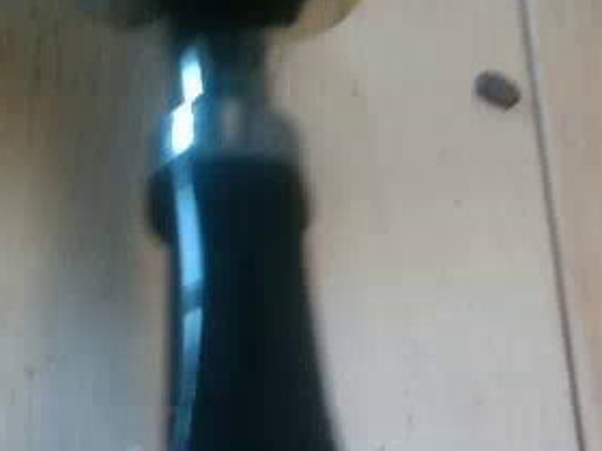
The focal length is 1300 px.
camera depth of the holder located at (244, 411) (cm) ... 16.5
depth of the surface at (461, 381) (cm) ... 32.5
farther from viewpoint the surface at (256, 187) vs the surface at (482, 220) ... surface at (482, 220)
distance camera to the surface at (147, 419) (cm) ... 31.9
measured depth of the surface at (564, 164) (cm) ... 35.2
